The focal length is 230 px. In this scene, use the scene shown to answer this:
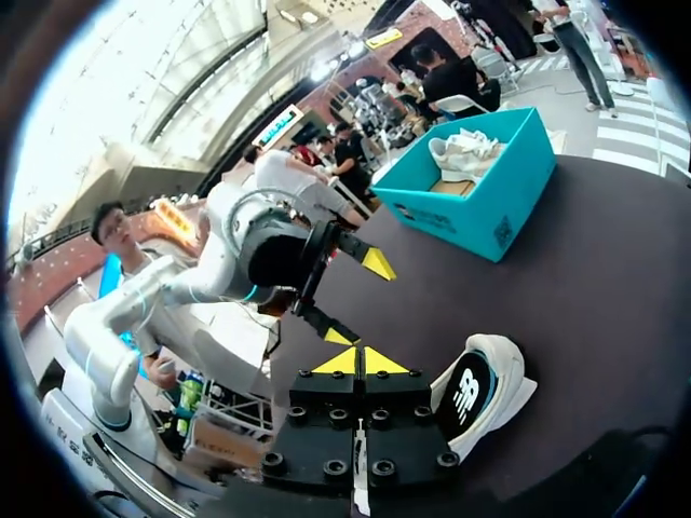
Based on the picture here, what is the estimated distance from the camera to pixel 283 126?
5864mm

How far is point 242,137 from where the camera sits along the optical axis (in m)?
5.623

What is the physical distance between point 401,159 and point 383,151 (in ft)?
12.809

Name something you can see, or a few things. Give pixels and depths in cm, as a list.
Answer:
- shoe (479,394): 16.5 cm

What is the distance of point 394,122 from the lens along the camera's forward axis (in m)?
4.004

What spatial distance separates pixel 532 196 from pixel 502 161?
0.381ft

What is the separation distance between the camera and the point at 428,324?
0.374 metres

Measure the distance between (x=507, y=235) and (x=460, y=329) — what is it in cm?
17.3

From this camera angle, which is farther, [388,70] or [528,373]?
[388,70]

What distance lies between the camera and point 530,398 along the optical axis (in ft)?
0.583

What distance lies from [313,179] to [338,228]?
194.2 cm

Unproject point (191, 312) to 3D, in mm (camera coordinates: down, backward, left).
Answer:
(178, -674, 644)

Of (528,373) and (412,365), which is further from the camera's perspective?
(412,365)

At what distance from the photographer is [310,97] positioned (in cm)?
548.9

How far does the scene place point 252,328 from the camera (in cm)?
83.3

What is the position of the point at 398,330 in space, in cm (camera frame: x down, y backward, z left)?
(12.3, -41.3, -7.1)

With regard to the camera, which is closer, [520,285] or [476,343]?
[476,343]

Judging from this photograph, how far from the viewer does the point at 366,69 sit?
15.202 feet
